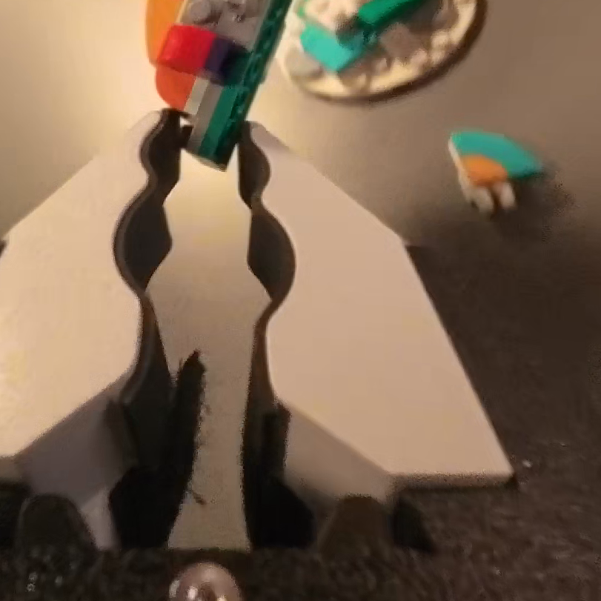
The distance between the camera and the spot at pixel column 441, row 585 comes out to 59 millimeters.
The distance between the camera and the spot at pixel column 102, row 127 comes out to 211 millimeters.
The distance between the camera and the spot at pixel column 224, row 399 comes out to 162 millimeters.
